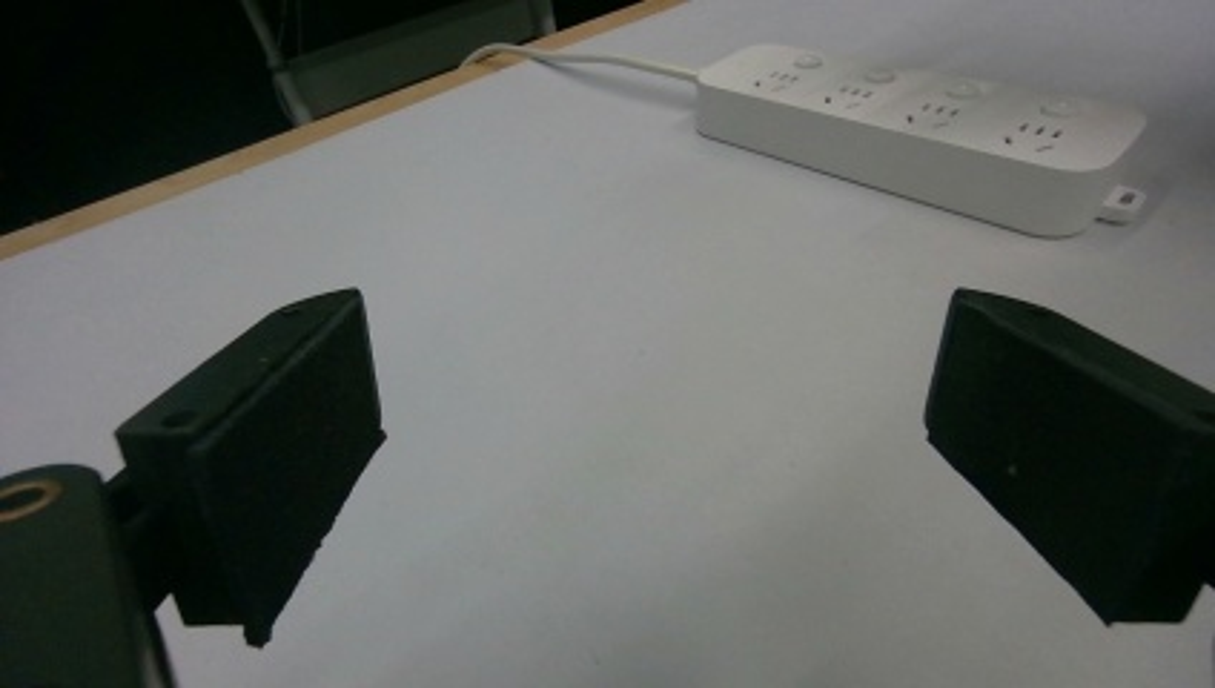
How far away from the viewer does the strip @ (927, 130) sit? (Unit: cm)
27.6cm

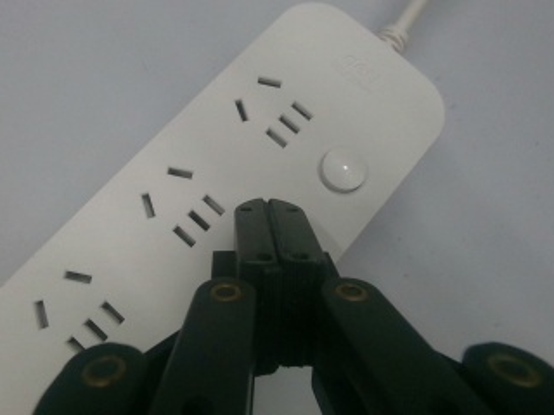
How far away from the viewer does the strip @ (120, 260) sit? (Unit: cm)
10.8cm

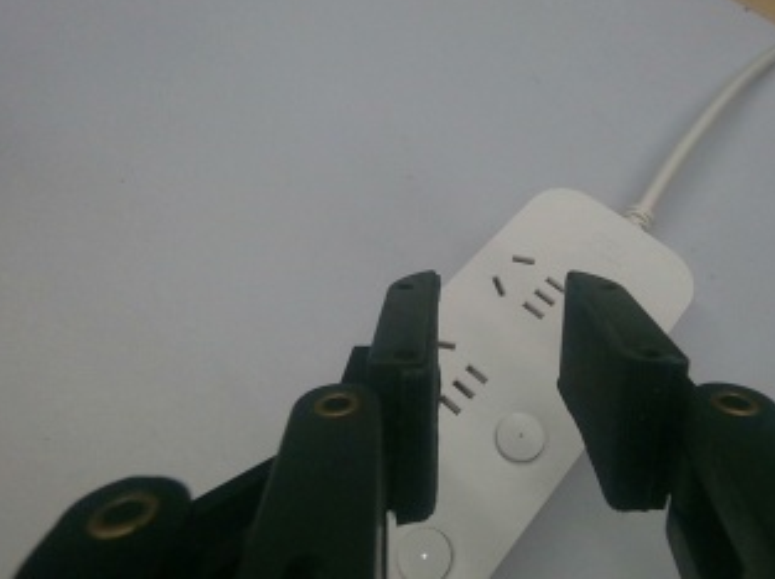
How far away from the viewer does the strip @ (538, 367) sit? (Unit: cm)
16.8cm

